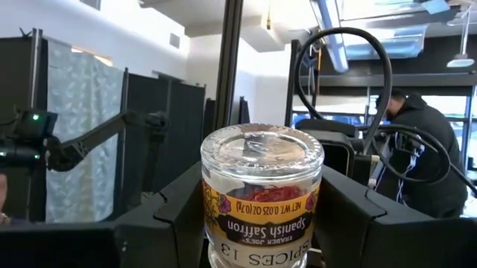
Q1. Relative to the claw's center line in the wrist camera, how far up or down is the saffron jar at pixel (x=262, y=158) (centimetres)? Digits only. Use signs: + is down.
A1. -2.2

